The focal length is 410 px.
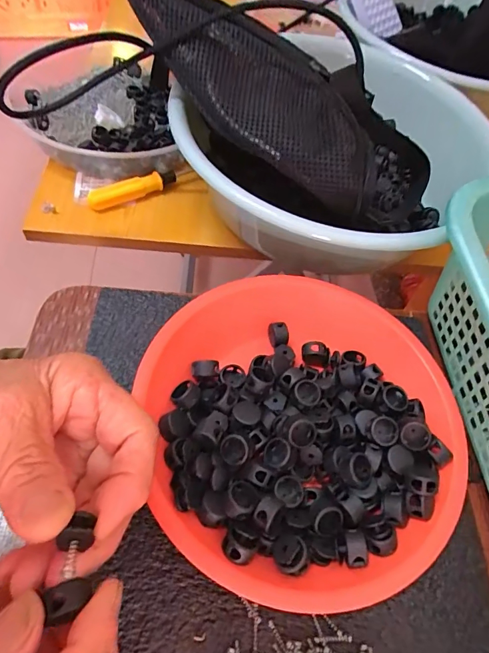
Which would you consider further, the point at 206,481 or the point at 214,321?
the point at 214,321

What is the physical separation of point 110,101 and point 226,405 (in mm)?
430

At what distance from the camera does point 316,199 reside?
0.33 meters

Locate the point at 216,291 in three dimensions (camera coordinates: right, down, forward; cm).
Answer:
(-1.9, -2.4, 28.5)

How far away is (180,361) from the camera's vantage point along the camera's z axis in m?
0.27

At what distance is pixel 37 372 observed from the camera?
0.597ft

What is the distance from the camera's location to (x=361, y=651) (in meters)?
0.20

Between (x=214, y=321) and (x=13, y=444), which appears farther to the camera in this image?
(x=214, y=321)

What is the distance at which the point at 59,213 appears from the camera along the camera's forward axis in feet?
1.32

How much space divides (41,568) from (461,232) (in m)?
0.27

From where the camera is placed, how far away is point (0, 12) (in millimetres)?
1335

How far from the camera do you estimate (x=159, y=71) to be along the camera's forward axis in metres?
0.48

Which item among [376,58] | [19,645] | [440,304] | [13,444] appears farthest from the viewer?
[376,58]

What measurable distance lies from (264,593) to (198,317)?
160 mm

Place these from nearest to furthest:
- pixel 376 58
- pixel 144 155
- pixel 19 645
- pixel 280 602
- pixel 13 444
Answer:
pixel 19 645, pixel 13 444, pixel 280 602, pixel 144 155, pixel 376 58

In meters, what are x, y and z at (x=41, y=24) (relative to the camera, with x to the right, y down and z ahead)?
(-0.663, -0.987, 1.368)

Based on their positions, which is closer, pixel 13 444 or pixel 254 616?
pixel 13 444

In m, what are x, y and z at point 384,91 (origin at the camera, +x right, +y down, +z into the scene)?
(0.173, -0.291, 0.513)

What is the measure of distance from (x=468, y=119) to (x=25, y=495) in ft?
1.92

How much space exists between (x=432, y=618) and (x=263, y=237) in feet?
0.94

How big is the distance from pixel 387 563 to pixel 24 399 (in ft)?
0.63

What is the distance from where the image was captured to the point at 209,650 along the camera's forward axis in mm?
202

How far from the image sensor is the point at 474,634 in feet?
0.73
